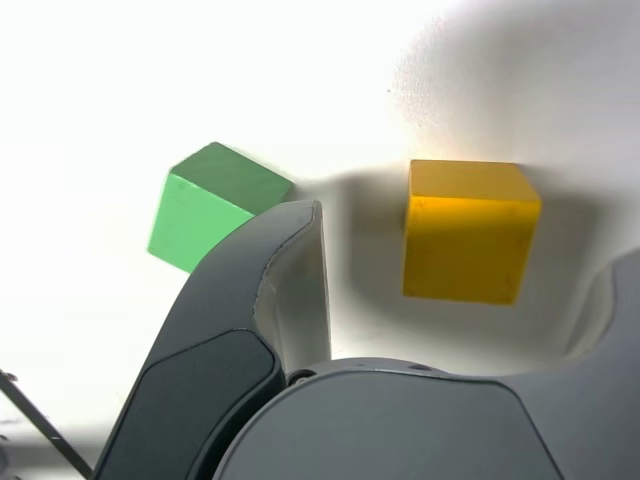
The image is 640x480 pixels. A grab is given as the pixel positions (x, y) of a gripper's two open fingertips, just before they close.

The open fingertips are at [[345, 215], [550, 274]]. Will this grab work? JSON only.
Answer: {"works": true}

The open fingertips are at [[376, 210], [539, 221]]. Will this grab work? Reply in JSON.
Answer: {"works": true}

